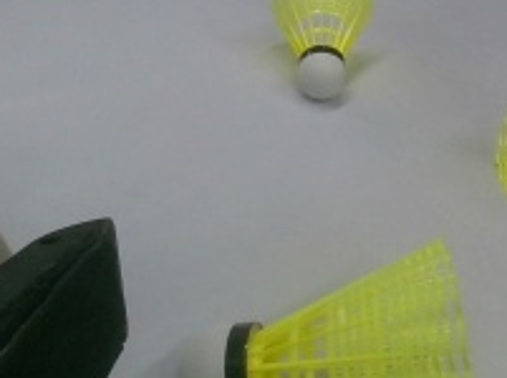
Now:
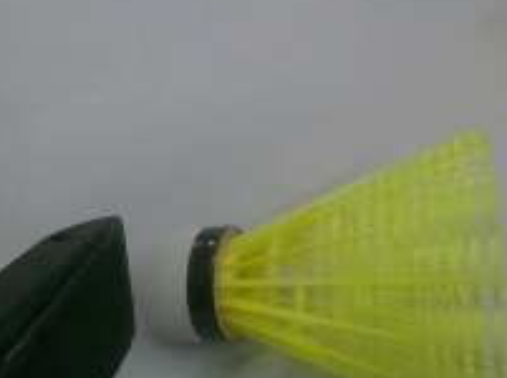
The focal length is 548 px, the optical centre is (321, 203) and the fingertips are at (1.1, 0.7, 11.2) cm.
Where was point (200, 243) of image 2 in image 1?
[233, 336]
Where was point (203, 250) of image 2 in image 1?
[236, 341]
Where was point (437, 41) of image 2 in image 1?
[406, 165]
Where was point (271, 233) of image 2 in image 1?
[290, 325]
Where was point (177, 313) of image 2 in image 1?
out of view
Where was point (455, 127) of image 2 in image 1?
[426, 236]
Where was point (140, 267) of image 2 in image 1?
[186, 355]
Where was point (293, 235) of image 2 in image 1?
[308, 326]
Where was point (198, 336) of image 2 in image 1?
out of view
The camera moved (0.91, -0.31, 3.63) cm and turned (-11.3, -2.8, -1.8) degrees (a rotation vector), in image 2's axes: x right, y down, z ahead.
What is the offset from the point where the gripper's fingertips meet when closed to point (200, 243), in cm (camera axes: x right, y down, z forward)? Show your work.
Match in image 1: (233, 336)
Lens distortion: small
With the camera's turn undone = (233, 336) rotated by (11.3, 2.8, 1.8) degrees = (260, 223)
Disparity in x = 260 - 200 = 60 px
Pixels from centre = 260 - 321 = -61 px
Depth = (focal length × move right - pixels from centre × move ahead) / disparity = (548 × 0.91 - (-61) × 3.63) / 60 = (498.68 - (-221.43)) / 60 = 720.11 / 60 = 12.0 cm
Right of the camera = (x - centre x) × depth / focal length = (200 - 321) × 12.0 / 548 = -2.6 cm
Down from the camera = (y - centre y) × depth / focal length = (243 - 203) × 12.0 / 548 = 0.9 cm
Offset = (right, down, depth) - fingertips = (-2.6, 0.9, 12.0) - (1.1, 0.7, 11.2) = (-3.7, 0.2, 0.8) cm
Between the fingers? maybe
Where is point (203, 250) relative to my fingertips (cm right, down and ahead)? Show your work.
Match in image 1: (236, 341)
Lens distortion: small
With the camera's turn undone = (236, 341) rotated by (11.3, 2.8, 1.8) degrees = (263, 227)
Disparity in x = 263 - 203 = 60 px
Pixels from centre = 263 - 321 = -58 px
Depth = (focal length × move right - pixels from centre × move ahead) / disparity = (548 × 0.91 - (-58) × 3.63) / 60 = (498.68 - (-210.54)) / 60 = 709.22 / 60 = 11.8 cm
Right of the camera = (x - centre x) × depth / focal length = (203 - 321) × 11.8 / 548 = -2.5 cm
Down from the camera = (y - centre y) × depth / focal length = (250 - 203) × 11.8 / 548 = 1.0 cm
Offset = (right, down, depth) - fingertips = (-2.5, 1.0, 11.8) - (1.1, 0.7, 11.2) = (-3.6, 0.3, 0.6) cm
Between the fingers? maybe
